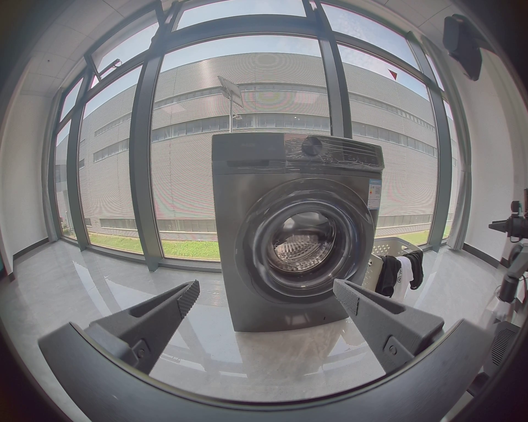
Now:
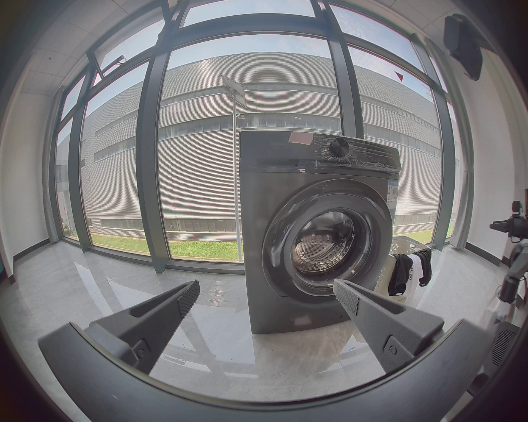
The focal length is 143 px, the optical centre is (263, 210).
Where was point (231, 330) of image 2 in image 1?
[216, 327]
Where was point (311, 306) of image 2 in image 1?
[291, 306]
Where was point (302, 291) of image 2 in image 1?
[278, 291]
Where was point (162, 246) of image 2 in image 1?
[155, 244]
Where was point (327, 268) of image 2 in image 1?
[306, 269]
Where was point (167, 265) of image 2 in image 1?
[160, 264]
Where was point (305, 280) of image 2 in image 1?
[283, 281]
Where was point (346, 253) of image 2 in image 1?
[326, 255]
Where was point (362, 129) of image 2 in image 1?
[350, 128]
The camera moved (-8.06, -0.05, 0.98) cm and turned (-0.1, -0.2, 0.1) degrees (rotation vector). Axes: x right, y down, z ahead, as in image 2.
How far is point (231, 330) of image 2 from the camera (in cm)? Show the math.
Same point in image 1: (216, 327)
Lens distortion: too large to triangulate
Estimated depth ≈ 57.2 cm
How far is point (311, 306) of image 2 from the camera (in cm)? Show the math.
Same point in image 1: (291, 306)
Lens distortion: too large to triangulate
Estimated depth ≈ 51.3 cm
